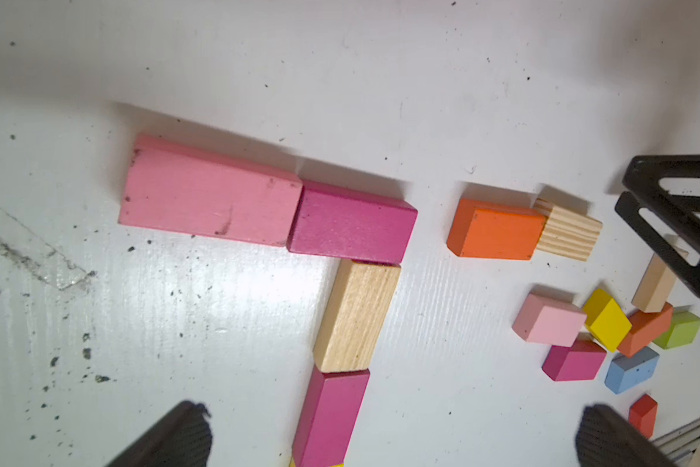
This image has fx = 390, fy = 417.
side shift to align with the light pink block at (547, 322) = right by 11 cm
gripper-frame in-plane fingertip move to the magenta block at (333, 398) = left by 3 cm, then down by 10 cm
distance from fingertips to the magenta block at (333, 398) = 13 cm
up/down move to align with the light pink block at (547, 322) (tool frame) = down by 12 cm
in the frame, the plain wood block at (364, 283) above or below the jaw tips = above
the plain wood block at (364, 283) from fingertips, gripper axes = left by 2 cm, then down by 4 cm, then forward by 10 cm
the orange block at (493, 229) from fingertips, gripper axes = right by 6 cm, then down by 3 cm, then forward by 13 cm
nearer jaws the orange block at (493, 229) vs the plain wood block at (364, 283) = the plain wood block
